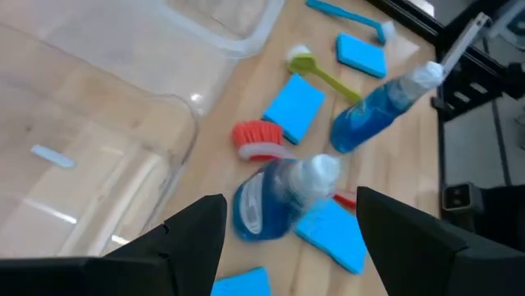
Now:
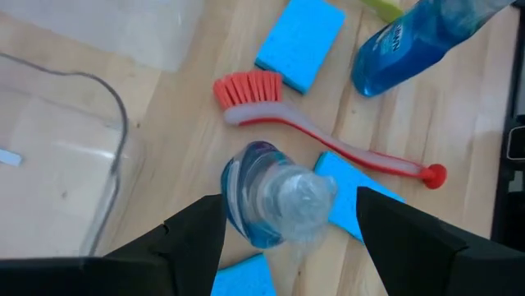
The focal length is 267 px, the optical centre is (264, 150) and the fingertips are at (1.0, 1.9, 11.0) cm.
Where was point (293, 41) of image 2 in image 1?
[290, 107]
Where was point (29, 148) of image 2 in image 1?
[81, 157]
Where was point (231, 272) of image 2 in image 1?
[235, 280]
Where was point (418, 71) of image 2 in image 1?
[378, 130]
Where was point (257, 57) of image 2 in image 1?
[265, 115]
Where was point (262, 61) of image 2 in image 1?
[268, 117]
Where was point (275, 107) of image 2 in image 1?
[277, 148]
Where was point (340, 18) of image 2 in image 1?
[322, 98]
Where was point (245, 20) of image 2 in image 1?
[256, 90]
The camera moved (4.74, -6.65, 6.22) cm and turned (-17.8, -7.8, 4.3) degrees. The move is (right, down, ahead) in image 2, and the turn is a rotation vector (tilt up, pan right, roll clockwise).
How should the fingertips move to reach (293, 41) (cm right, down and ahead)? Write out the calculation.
Same point in image 1: (290, 107)
Lens distortion: small
Corrected for the turn = (290, 107) rotated by (17.8, 7.8, -4.3) degrees = (326, 8)
Disparity in x = 326 - 293 = 33 px
Pixels from centre = 326 - 264 = 62 px
Depth = (focal length * move right - pixels from centre * move ahead) / disparity = (267 * 4.74 - 62 * 6.22) / 33 = (1265.58 - 385.64) / 33 = 879.94 / 33 = 26.7 cm
Right of the camera = (x - centre x) * depth / focal length = (293 - 264) * 26.7 / 267 = 2.9 cm
Down from the camera = (y - centre y) * depth / focal length = (41 - 150) * 26.7 / 267 = -10.9 cm
Offset = (right, down, depth) - fingertips = (2.9, -10.9, 26.7) - (1.0, 1.9, 11.0) = (1.9, -12.8, 15.7) cm
Is that point where the fingertips would close? no
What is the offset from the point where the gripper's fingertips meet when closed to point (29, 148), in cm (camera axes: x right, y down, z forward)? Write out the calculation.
Same point in image 1: (81, 157)
Lens distortion: small
Corrected for the turn = (81, 157) rotated by (17.8, 7.8, -4.3) degrees = (123, 87)
Disparity in x = 123 - 29 = 94 px
Pixels from centre = 123 - 264 = -141 px
Depth = (focal length * move right - pixels from centre * move ahead) / disparity = (267 * 4.74 - (-141) * 6.22) / 94 = (1265.58 - (-877.02)) / 94 = 2142.6 / 94 = 22.8 cm
Right of the camera ~ -20.4 cm
Down from the camera ~ -0.2 cm
Offset = (right, down, depth) - fingertips = (-20.4, -0.2, 22.8) - (1.0, 1.9, 11.0) = (-21.4, -2.1, 11.8) cm
Is that point where the fingertips would close? no
